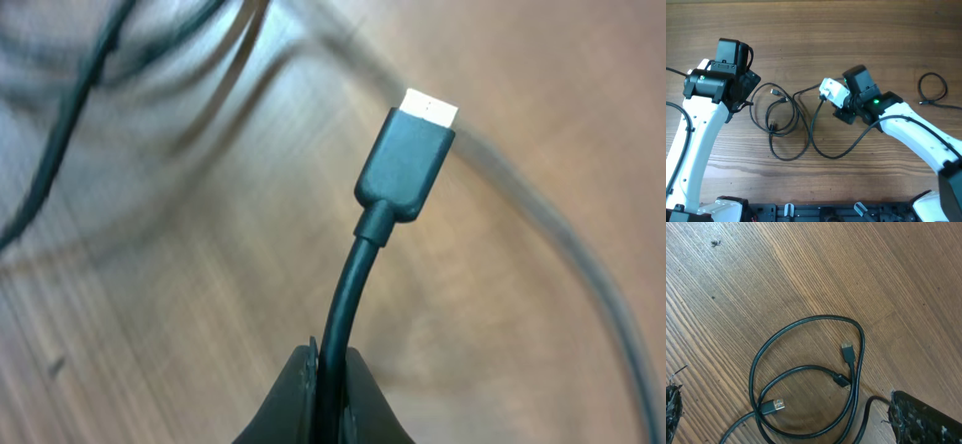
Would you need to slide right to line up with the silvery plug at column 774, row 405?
no
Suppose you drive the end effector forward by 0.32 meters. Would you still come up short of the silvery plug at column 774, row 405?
no
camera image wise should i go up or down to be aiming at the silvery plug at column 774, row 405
The gripper should go down.
